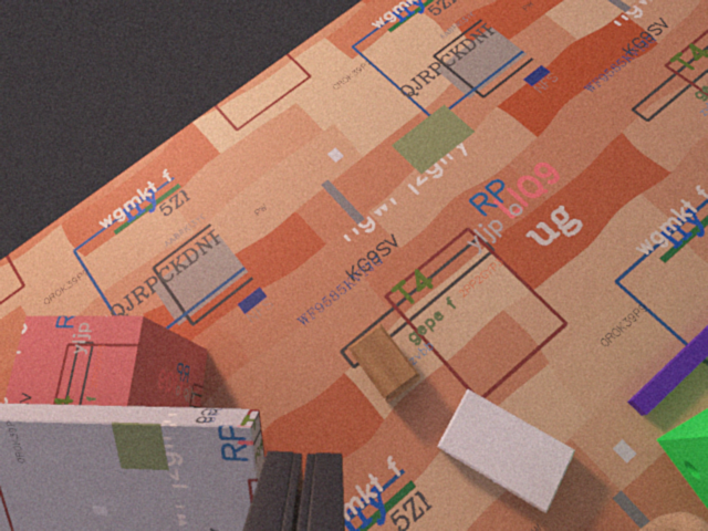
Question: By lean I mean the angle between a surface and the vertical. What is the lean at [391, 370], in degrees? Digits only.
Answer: 90

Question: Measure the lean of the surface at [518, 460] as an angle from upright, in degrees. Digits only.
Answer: 90

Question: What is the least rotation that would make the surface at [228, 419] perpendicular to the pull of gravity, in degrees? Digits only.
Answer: 51

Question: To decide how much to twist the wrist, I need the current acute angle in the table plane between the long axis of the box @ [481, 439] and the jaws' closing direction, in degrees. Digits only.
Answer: 30

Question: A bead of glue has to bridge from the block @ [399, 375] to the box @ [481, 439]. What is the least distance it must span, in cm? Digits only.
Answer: 2.2

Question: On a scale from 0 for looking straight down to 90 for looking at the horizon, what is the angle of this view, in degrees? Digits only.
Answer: 22

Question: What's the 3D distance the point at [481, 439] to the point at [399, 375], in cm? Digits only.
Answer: 4.5

